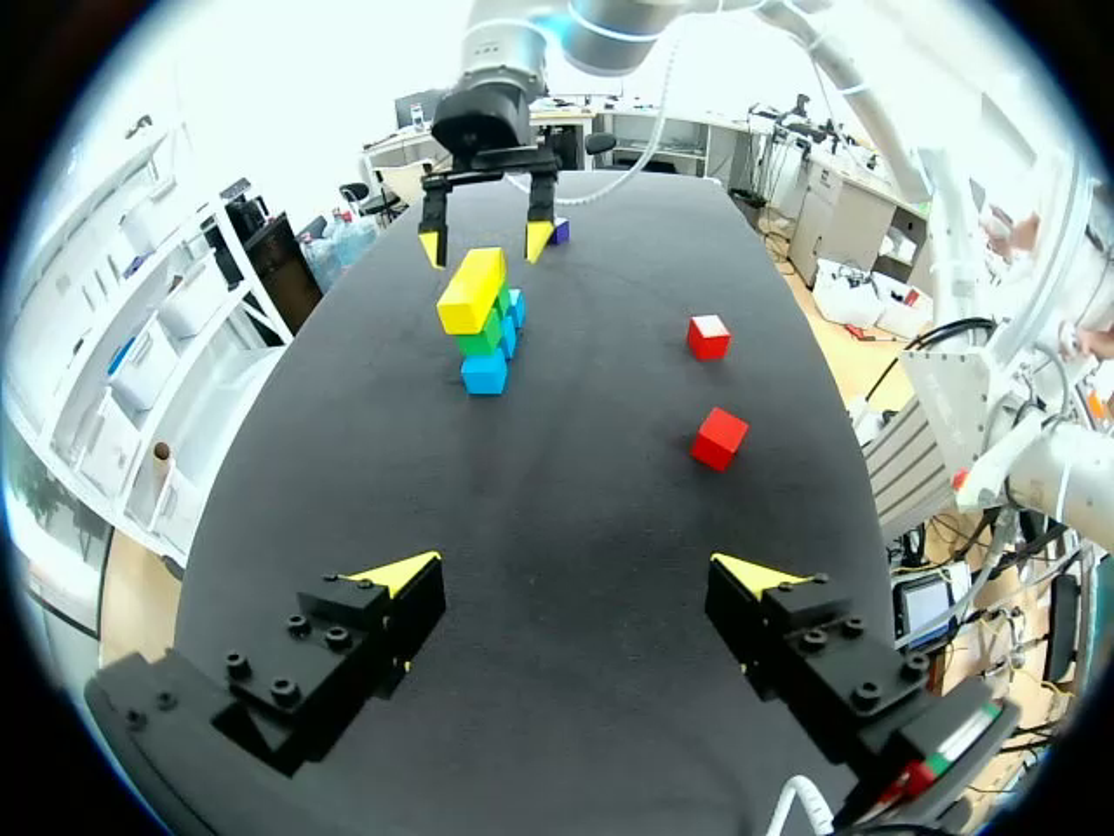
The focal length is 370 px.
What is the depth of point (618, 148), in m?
2.068
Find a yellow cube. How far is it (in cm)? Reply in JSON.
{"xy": [465, 303], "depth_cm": 25.6}
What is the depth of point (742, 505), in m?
0.248
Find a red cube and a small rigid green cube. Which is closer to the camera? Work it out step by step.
Red cube: pixel (721, 434), depth ≈ 25.1 cm
Small rigid green cube: pixel (481, 343), depth ≈ 29.0 cm
Comparison: 25.1 < 29.0
Answer: red cube
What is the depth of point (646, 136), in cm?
212.7
